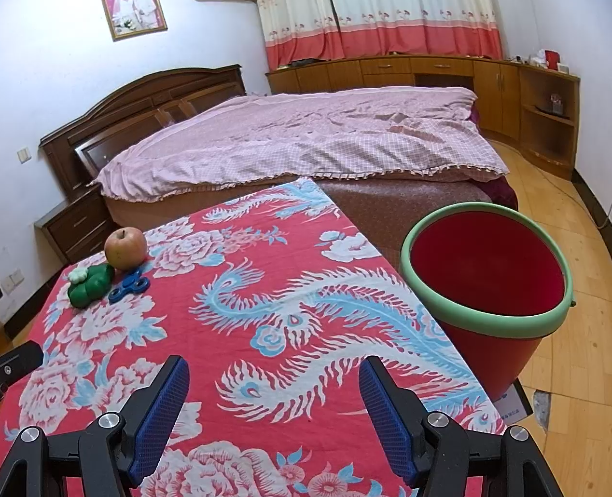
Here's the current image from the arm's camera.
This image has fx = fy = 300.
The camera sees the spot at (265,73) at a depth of 309.4 cm.
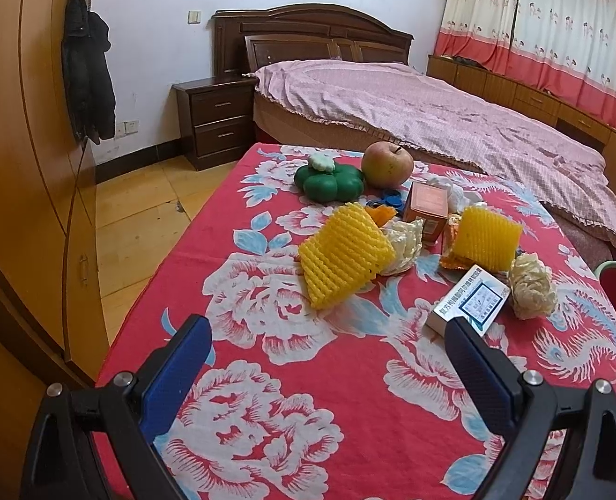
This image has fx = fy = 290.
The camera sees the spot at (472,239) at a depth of 25.6 cm.
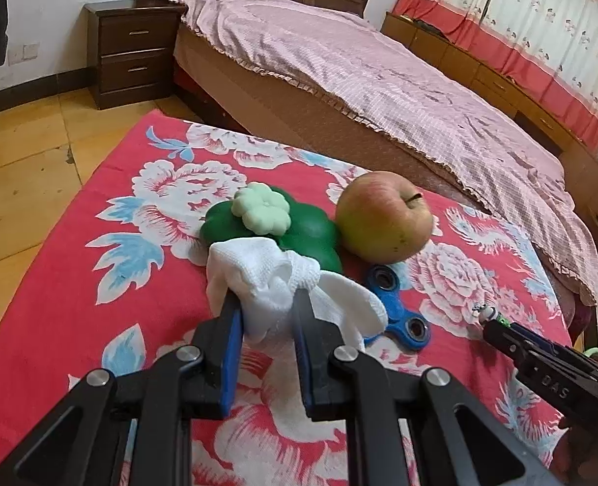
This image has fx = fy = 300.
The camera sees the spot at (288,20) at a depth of 116.8 cm.
